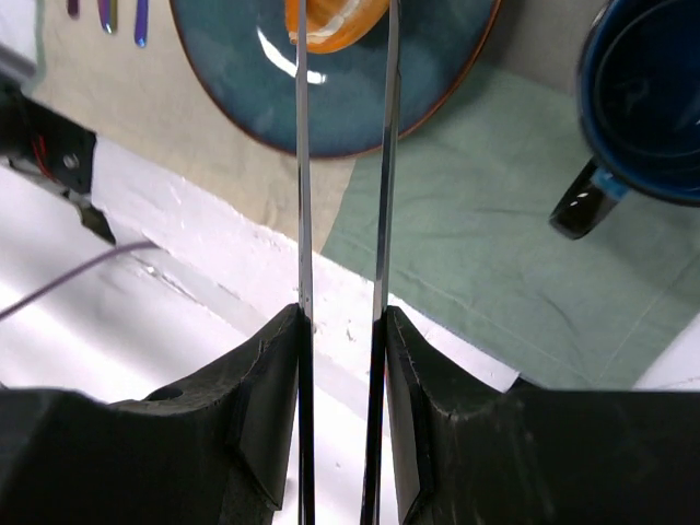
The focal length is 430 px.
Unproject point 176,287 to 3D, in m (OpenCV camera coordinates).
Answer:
(-0.195, 0.029, 0.459)

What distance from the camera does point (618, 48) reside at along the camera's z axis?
20.5 centimetres

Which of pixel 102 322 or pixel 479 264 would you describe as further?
pixel 102 322

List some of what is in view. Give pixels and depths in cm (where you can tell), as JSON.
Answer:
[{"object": "bread", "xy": [334, 22], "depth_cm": 21.2}, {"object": "tong blades", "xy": [385, 164]}, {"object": "plate", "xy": [438, 77], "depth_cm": 23.2}, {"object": "blue mug", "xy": [645, 108], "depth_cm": 21.0}]

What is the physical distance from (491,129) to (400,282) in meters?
0.12

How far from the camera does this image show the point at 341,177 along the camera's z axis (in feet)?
0.97

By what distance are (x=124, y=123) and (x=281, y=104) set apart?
6.91 inches

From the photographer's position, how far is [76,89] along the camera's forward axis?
376 mm

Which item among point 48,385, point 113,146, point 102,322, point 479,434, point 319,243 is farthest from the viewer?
point 48,385

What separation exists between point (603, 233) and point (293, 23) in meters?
0.20

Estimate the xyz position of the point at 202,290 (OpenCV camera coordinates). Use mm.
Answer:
(-160, 31, 439)

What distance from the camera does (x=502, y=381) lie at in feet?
0.96

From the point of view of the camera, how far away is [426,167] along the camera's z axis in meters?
0.27

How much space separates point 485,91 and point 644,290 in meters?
0.14

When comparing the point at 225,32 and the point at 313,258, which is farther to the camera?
the point at 313,258

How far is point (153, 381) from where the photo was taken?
51.7 centimetres

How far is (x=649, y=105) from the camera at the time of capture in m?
0.21

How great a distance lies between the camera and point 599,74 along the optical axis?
207 mm
